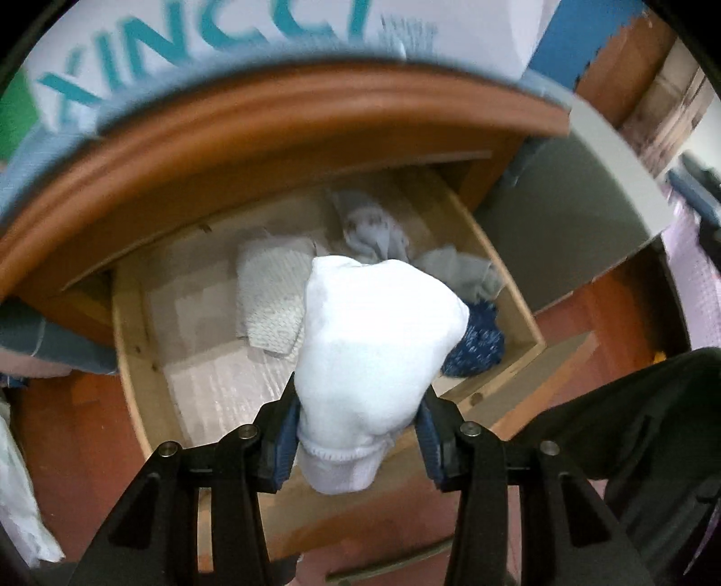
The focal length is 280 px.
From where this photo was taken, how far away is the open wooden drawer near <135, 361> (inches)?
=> 6.8 inches
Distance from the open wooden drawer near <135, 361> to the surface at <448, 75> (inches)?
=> 11.2 inches
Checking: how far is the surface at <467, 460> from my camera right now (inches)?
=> 2.6 inches
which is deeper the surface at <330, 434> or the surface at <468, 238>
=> the surface at <468, 238>
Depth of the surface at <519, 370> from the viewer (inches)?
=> 9.2 inches
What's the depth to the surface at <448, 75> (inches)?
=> 3.5 inches
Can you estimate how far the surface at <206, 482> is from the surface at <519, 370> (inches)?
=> 10.5 inches
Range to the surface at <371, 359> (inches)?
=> 3.4 inches
